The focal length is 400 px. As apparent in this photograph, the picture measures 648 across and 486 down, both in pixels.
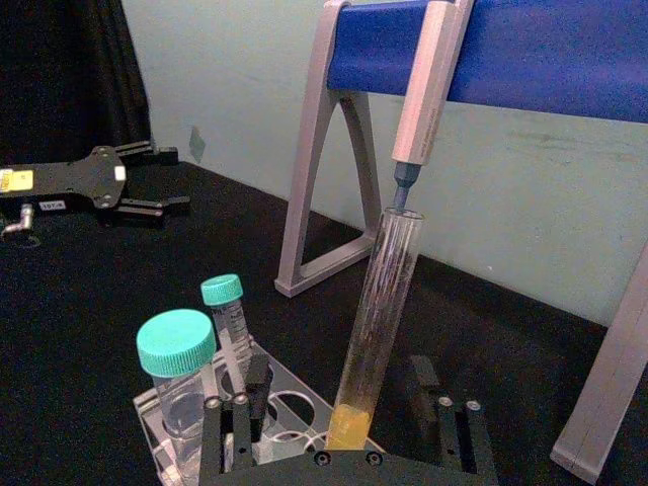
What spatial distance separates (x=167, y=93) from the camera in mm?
826

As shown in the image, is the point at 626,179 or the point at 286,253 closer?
the point at 626,179

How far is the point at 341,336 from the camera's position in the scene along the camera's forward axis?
14.23 inches

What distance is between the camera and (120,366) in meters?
0.328

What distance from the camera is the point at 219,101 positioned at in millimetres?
704

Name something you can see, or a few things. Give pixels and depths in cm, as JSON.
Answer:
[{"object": "tube", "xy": [380, 304], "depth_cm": 16.5}]

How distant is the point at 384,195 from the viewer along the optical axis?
0.502 metres

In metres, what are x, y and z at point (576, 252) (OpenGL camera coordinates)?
(0.238, -0.009, -0.368)

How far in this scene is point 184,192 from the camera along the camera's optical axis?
69.7 cm

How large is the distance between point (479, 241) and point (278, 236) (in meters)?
0.253

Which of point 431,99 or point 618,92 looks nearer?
point 618,92

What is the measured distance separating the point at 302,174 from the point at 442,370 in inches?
8.31

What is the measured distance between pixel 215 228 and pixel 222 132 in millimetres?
250

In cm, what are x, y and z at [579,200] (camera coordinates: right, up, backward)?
(23.0, 3.8, -35.3)

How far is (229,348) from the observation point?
223mm

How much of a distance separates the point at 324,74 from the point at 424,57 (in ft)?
0.384

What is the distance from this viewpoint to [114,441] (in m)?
0.265

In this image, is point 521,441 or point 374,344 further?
point 521,441
